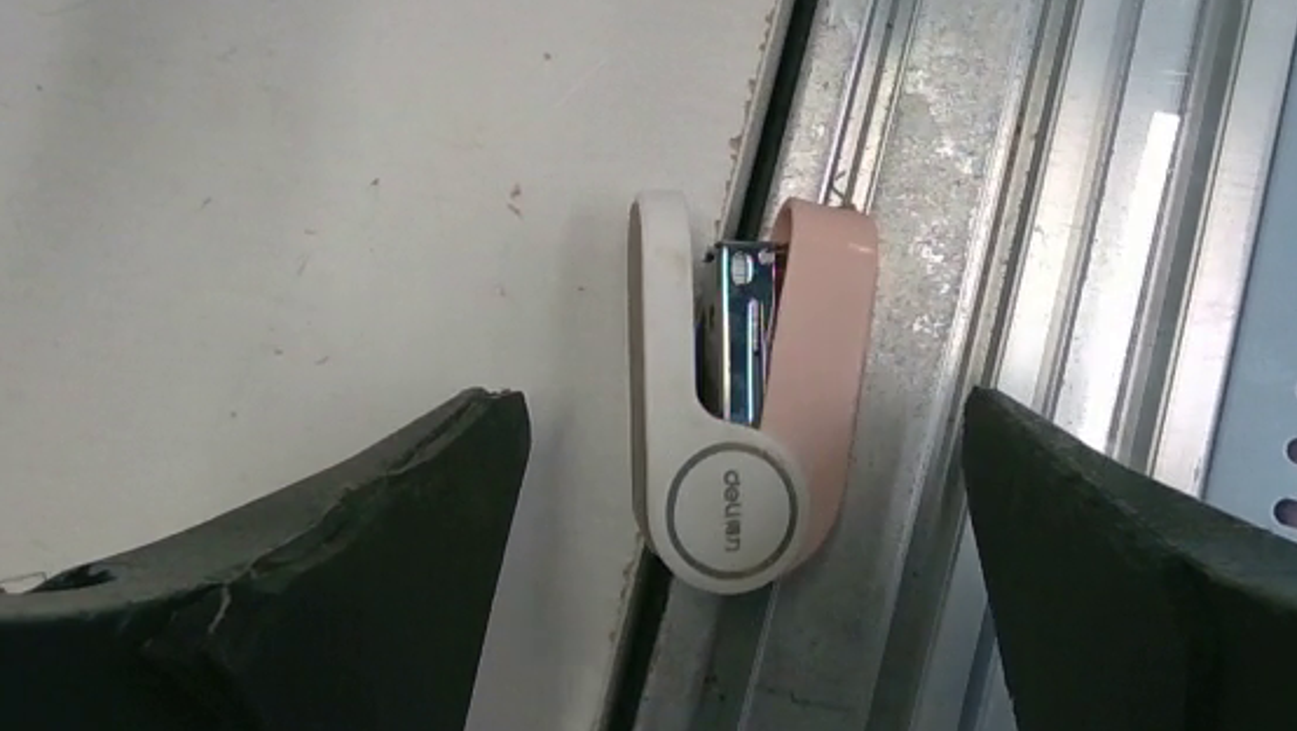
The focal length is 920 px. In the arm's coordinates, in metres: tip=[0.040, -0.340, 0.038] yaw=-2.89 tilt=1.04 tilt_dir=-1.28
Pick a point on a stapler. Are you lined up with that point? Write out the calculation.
Stapler: pixel (811, 361)
Where the gripper would land if lowered straight down: (736, 411)
Error right in the image ≈ 0.011 m
Error up in the image ≈ 0.008 m
Image right, in the arm's axes = (cos(yaw), sin(yaw)) = (cos(-2.89), sin(-2.89)) = (-0.969, -0.249)
Image up, in the arm's axes = (-sin(yaw), cos(yaw)) = (0.249, -0.969)
Move = error right · image right + error up · image up = 0.011 · (-0.969, -0.249) + 0.008 · (0.249, -0.969) = (-0.009, -0.010) m
New position = tip + move = (0.040, -0.340) + (-0.009, -0.010) = (0.031, -0.350) m
Length of the move = √((-0.009)² + (-0.010)²) = 0.013 m
Lined up (within 0.02 m)? 0.013 < 0.02, so yes
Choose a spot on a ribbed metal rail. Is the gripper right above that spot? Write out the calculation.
Ribbed metal rail: pixel (1040, 80)
Where the gripper would land if lowered straight down: (736, 411)
Error right in the image ≈ 0.055 m
Error up in the image ≈ 0.063 m
Image right, in the arm's axes = (cos(yaw), sin(yaw)) = (cos(-2.89), sin(-2.89)) = (-0.969, -0.249)
Image up, in the arm's axes = (-sin(yaw), cos(yaw)) = (0.249, -0.969)
Move = error right · image right + error up · image up = 0.055 · (-0.969, -0.249) + 0.063 · (0.249, -0.969) = (-0.038, -0.075) m
New position = tip + move = (0.040, -0.340) + (-0.038, -0.075) = (0.002, -0.415) m
Length of the move = √((-0.038)² + (-0.075)²) = 0.084 m
Lined up (within 0.02 m)? 0.084 ≥ 0.02, so no
